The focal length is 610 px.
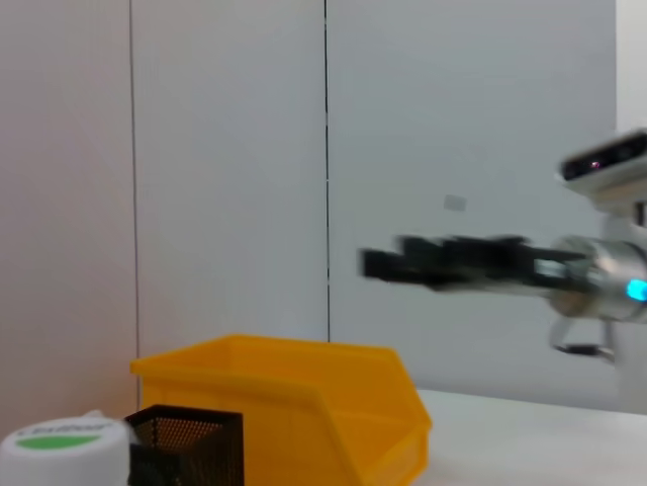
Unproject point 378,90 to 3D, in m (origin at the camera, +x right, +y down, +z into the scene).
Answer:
(0.088, -0.220, 0.874)

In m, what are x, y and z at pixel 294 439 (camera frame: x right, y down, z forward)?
(-0.016, 0.137, 0.437)

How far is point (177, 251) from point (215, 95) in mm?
181

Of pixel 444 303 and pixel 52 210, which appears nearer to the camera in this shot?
pixel 52 210

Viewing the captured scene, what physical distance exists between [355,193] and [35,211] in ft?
1.639

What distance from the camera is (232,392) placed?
46.4 cm

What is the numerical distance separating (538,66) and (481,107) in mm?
84

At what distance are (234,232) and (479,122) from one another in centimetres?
36.6

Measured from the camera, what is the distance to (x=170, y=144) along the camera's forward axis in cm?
61.4

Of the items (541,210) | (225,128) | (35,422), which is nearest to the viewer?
(35,422)

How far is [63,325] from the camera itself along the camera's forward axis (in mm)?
506

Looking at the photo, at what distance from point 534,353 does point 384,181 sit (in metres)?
0.307

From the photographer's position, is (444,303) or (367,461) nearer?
(367,461)

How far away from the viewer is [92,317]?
0.532 metres

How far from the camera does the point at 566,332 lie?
797mm

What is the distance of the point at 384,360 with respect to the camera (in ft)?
1.757

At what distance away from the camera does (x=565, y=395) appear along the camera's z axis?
80.0cm

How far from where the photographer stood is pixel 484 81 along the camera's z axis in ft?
2.693

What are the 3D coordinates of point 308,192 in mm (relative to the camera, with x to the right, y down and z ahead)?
(-11, -75, 867)

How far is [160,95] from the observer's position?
1.973 ft

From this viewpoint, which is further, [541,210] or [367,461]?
[541,210]

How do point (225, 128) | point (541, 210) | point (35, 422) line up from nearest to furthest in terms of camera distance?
point (35, 422) < point (225, 128) < point (541, 210)

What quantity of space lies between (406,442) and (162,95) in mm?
392
